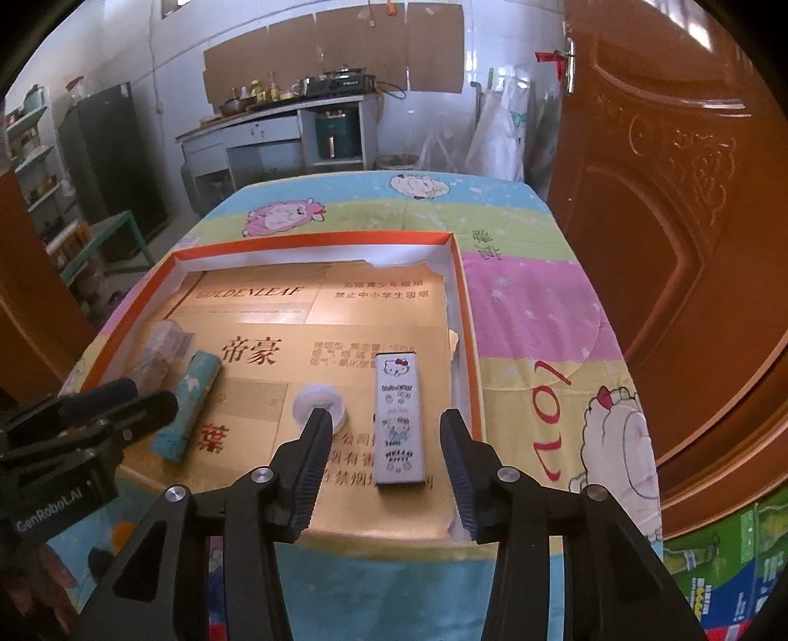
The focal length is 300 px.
- 3D distance between the Hello Kitty lighter located at column 399, row 415 and the kitchen counter located at column 275, row 123 (centimeters): 168
- farther from lens, the Hello Kitty lighter located at column 399, row 415 or the cartoon tablecloth located at column 532, row 316: cartoon tablecloth
